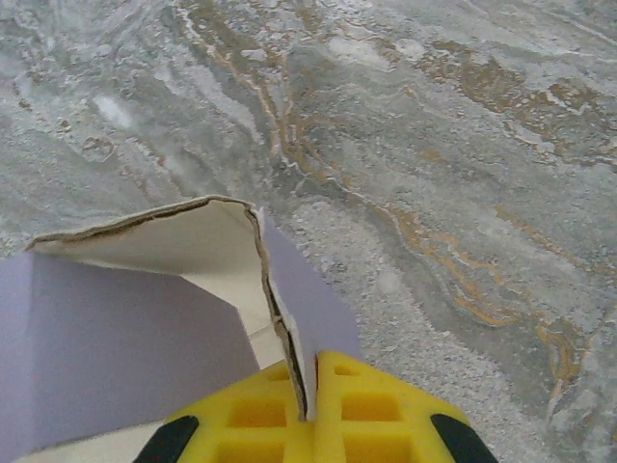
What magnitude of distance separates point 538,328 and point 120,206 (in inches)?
9.66

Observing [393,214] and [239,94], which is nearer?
[393,214]

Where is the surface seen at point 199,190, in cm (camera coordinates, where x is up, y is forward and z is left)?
(2.5, 22.4, 6.6)

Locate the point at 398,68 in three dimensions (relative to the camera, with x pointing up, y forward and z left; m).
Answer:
(0.096, 0.219, -0.052)

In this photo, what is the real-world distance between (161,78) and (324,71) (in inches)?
4.08

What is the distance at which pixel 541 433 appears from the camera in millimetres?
185

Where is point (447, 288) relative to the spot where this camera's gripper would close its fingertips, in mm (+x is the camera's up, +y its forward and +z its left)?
(5, 106, -72)

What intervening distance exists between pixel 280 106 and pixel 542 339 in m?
0.192

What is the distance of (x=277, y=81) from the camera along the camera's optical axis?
0.746 feet

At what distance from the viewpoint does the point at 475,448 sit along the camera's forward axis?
5.4 centimetres

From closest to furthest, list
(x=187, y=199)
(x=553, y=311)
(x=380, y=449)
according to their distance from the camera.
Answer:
(x=380, y=449), (x=553, y=311), (x=187, y=199)

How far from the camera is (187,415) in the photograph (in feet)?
0.213

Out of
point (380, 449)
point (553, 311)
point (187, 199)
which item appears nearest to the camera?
point (380, 449)

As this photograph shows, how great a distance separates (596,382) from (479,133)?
0.140 metres

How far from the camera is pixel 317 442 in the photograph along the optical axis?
0.057 metres

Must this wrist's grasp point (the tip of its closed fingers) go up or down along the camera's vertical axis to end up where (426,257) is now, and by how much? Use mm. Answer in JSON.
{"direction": "up", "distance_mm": 22}

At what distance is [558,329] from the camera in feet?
0.625

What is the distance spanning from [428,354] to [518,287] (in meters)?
0.058

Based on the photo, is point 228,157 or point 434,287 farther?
point 228,157

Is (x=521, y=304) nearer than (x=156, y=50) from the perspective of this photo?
Yes

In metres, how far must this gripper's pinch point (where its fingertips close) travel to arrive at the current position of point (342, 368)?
0.013

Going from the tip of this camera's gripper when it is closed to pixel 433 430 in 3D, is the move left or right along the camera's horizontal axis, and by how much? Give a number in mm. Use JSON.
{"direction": "right", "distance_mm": 18}

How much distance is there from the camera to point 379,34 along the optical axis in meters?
0.223

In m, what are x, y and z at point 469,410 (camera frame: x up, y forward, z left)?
(-0.091, 0.191, -0.081)

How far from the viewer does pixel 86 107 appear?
0.242 metres

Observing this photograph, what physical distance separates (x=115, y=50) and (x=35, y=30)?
6.3 centimetres

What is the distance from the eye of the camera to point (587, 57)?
0.677ft
